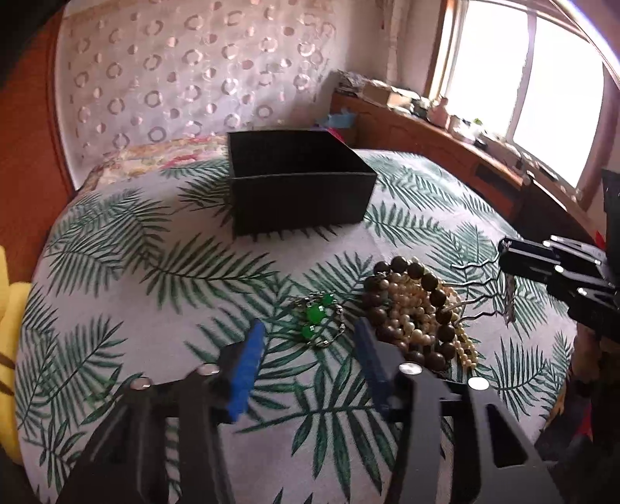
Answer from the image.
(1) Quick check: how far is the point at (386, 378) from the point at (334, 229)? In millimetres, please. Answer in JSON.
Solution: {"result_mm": 168}
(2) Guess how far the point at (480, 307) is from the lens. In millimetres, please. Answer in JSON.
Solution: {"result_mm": 179}
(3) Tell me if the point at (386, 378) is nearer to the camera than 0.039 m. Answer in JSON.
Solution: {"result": false}
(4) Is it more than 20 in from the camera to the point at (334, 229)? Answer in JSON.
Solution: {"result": false}
